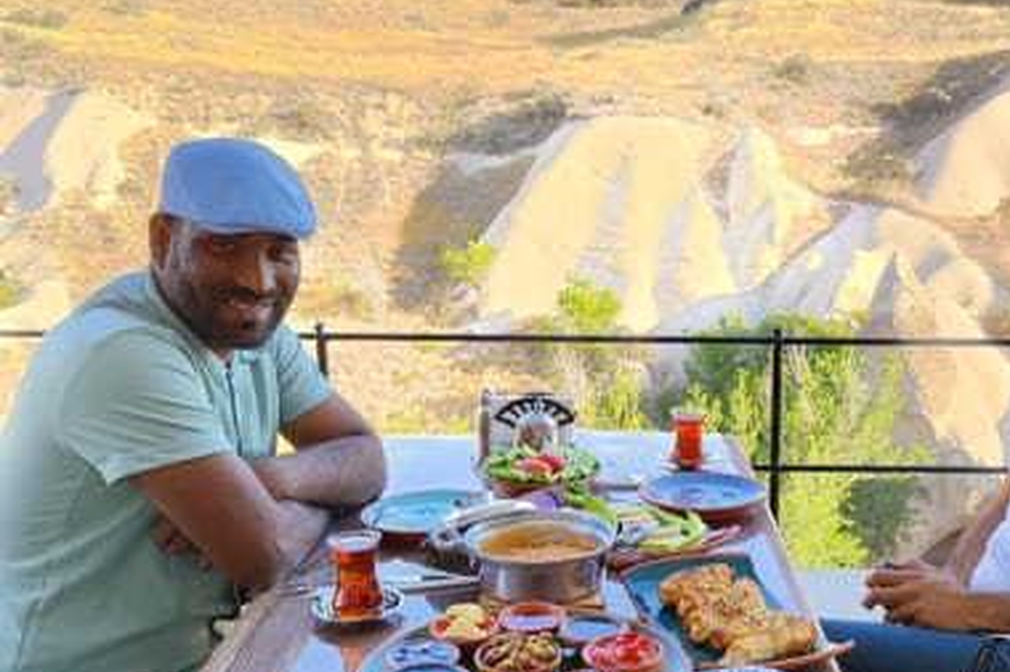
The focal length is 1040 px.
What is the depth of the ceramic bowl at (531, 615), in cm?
134.2
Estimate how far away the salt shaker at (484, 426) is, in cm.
214.8
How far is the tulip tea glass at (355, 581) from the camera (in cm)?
143.2
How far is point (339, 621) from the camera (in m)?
1.435
